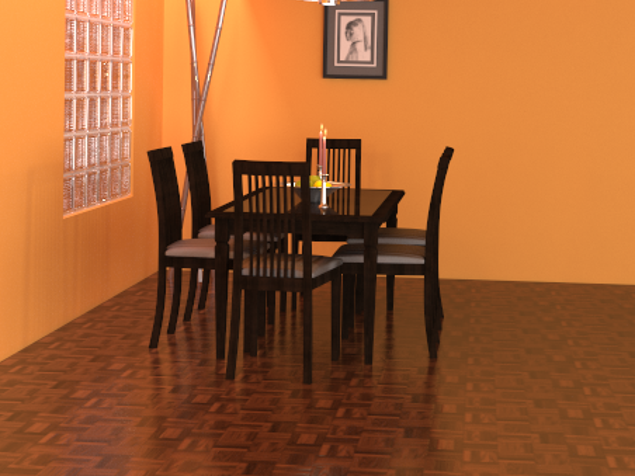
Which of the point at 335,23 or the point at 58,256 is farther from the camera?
the point at 335,23

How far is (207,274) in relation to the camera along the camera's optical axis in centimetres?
594

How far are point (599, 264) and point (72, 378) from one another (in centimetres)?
334

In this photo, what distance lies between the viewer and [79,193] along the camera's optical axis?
5750 millimetres

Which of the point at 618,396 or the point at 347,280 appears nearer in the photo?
the point at 618,396

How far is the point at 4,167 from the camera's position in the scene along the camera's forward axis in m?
4.80

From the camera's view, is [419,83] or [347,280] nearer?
[347,280]

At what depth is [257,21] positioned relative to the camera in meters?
6.95

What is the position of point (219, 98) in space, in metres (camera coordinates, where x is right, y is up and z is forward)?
(-0.55, 0.79, 7.03)

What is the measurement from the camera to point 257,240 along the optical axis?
180 inches

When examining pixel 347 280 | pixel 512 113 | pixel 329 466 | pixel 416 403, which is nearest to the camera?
pixel 329 466

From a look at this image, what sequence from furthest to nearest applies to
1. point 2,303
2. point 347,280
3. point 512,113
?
1. point 512,113
2. point 347,280
3. point 2,303

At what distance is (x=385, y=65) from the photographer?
6.86 metres

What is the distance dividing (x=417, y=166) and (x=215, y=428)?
128 inches

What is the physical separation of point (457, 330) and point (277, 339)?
81cm

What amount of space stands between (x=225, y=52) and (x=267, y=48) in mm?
241

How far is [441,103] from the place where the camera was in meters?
6.87

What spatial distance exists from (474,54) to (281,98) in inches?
43.6

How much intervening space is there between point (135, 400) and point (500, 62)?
3.34m

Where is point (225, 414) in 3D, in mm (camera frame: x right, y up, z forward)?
(-296, -570, 4134)

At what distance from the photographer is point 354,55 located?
271 inches

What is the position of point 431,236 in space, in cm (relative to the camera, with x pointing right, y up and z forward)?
(45, 1, 494)

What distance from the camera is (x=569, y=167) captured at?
6.82 meters
